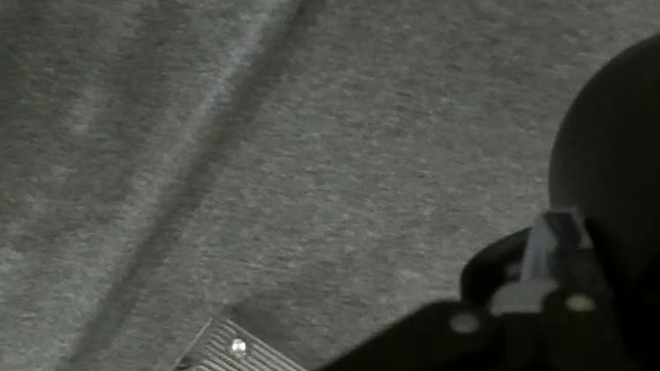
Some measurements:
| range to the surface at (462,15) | 0.328 m |
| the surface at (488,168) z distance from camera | 0.347 m |
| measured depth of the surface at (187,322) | 0.385 m |
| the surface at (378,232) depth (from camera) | 0.361 m |
